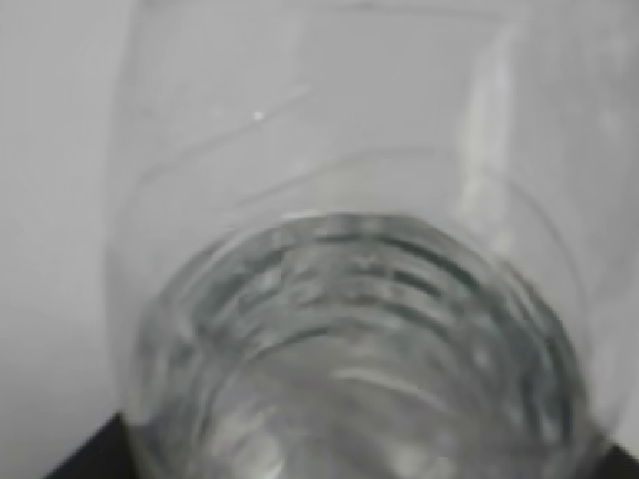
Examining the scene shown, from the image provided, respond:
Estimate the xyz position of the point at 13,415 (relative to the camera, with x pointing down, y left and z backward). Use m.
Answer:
(0.040, 0.070, -0.166)

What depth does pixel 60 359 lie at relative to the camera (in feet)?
0.589

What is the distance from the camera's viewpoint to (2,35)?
307 mm

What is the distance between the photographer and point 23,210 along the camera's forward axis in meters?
0.221

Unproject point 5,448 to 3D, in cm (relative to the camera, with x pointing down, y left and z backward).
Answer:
(4.6, 6.9, -16.0)

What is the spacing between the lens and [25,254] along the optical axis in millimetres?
206

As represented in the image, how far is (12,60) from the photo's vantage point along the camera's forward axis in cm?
29.1

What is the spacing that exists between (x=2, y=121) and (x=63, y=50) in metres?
0.060

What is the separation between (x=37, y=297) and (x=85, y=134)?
0.083 m

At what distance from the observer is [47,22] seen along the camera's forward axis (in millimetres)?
322

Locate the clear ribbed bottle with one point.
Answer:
(390, 257)

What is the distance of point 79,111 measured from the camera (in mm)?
268

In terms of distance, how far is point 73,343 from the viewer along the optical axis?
18.4 centimetres
